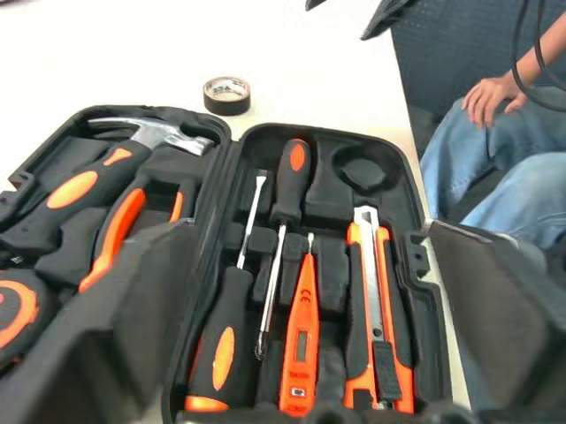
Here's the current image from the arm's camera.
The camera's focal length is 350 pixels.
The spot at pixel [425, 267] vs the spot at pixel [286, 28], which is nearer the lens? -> spot at pixel [425, 267]
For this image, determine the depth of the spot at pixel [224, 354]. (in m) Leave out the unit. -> 0.178
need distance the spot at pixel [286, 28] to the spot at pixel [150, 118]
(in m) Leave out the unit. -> 0.274
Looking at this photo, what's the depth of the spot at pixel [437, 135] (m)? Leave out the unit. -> 0.861
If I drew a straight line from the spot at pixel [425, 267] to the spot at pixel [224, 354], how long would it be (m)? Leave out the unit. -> 0.133
